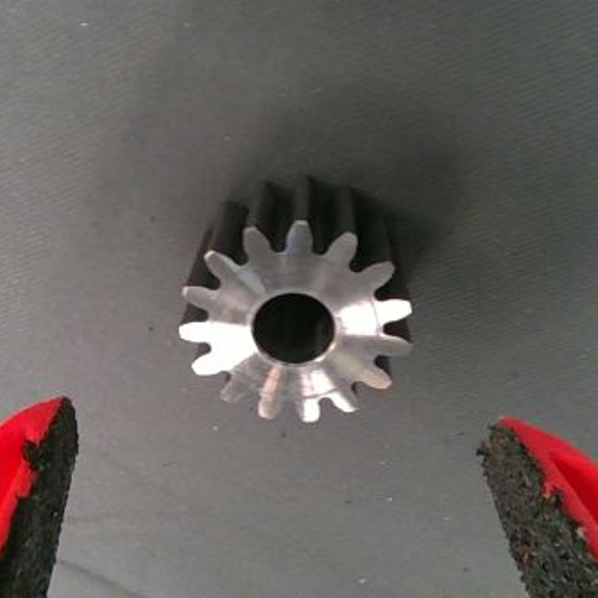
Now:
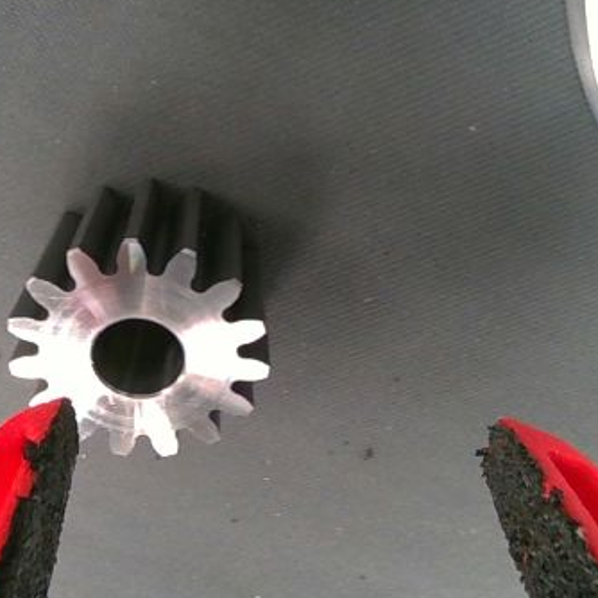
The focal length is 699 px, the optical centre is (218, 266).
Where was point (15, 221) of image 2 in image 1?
[182, 207]
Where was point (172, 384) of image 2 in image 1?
[322, 354]
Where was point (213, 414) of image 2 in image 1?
[355, 385]
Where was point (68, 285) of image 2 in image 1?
[241, 259]
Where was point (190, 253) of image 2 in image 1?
[351, 235]
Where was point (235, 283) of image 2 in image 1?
[388, 266]
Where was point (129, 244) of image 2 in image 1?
[299, 224]
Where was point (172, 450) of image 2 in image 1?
[314, 417]
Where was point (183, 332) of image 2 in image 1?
[336, 307]
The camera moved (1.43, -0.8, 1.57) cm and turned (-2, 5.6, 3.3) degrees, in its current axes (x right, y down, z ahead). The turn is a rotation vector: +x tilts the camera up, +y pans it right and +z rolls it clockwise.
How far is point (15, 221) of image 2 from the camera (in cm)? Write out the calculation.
Same point in image 1: (182, 207)
Lens distortion: small
Without the rotation = (182, 207) rotated by (2, -5.6, -3.3) degrees = (109, 186)
Shift in x = 109 - 15 = 94 px
Pixels from centre = 109 - 218 = -109 px
Depth = (focal length · move right - pixels from centre · move ahead) / shift = (699 · 1.43 - (-109) · 1.57) / 94 = (999.57 - (-171.13)) / 94 = 1170.7 / 94 = 12.5 cm
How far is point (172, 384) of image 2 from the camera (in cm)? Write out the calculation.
Same point in image 1: (322, 354)
Lens distortion: small
Without the rotation = (322, 354) rotated by (2, -5.6, -3.3) degrees = (257, 324)
Shift in x = 257 - 172 = 85 px
Pixels from centre = 257 - 218 = 39 px
Depth = (focal length · move right - pixels from centre · move ahead) / shift = (699 · 1.43 - 39 · 1.57) / 85 = (999.57 - 61.23) / 85 = 938.34 / 85 = 11.0 cm
